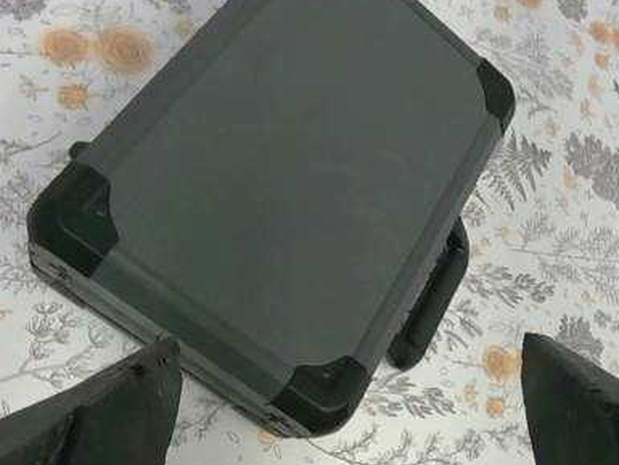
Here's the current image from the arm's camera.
Measured from the fingertips, the handle at (409, 345) is 33.7 cm away.
